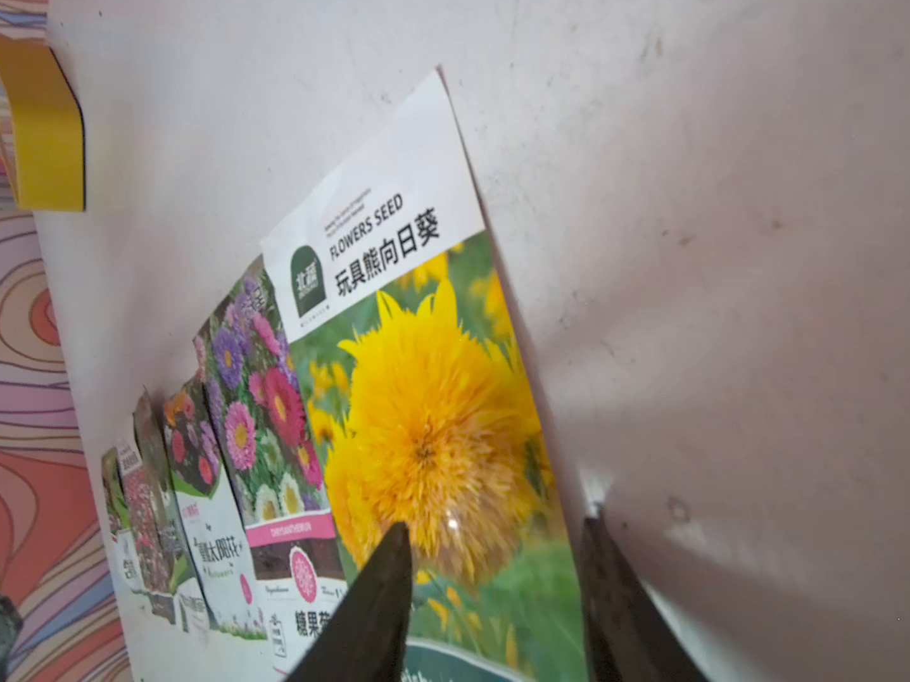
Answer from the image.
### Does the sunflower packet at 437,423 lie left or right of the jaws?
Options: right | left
left

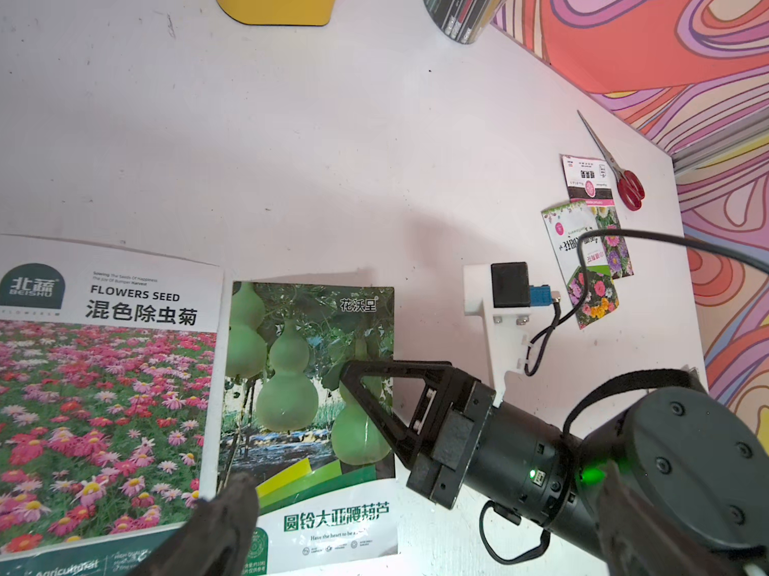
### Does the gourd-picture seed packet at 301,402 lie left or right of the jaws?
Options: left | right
left

